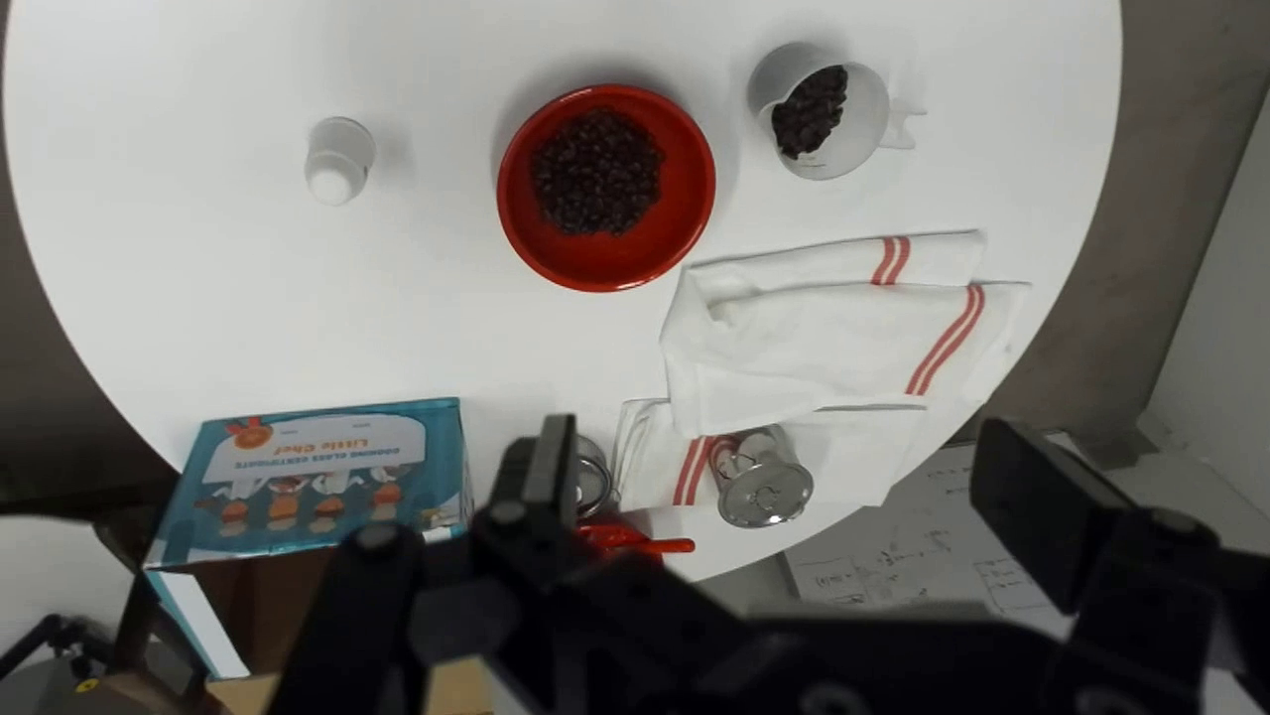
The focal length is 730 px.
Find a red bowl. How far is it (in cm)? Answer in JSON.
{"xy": [601, 261], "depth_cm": 59.2}
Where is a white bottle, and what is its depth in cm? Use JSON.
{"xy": [341, 145], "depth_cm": 49.7}
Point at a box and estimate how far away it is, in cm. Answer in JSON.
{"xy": [298, 475], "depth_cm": 61.8}
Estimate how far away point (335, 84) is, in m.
0.505
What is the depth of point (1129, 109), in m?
1.229
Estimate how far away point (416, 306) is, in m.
0.619
